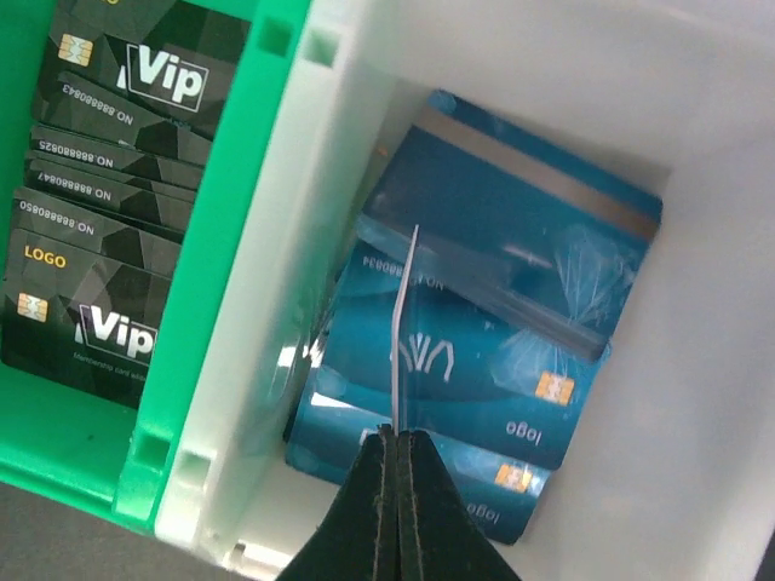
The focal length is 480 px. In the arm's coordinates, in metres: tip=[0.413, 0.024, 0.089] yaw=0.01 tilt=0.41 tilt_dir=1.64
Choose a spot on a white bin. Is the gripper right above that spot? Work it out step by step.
White bin: pixel (678, 145)
Where the gripper would land: (396, 456)
Offset right in the picture ≈ 0.082 m
Offset up in the picture ≈ 0.073 m
Picture right, in the arm's axes = (cos(yaw), sin(yaw)) = (cos(0.01), sin(0.01)) = (1.000, 0.010)
Picture up, in the arm's axes = (-sin(yaw), cos(yaw)) = (-0.010, 1.000)
Move = offset right × picture right + offset up × picture up = 0.082 × (1.000, 0.010) + 0.073 × (-0.010, 1.000) = (0.081, 0.074) m
Target = tip + move = (0.413, 0.024) + (0.081, 0.074) = (0.494, 0.098) m
Distance to move = √(0.081² + 0.074²) = 0.110 m
Lined up (within 0.02 m)? 0.110 ≥ 0.02, so no
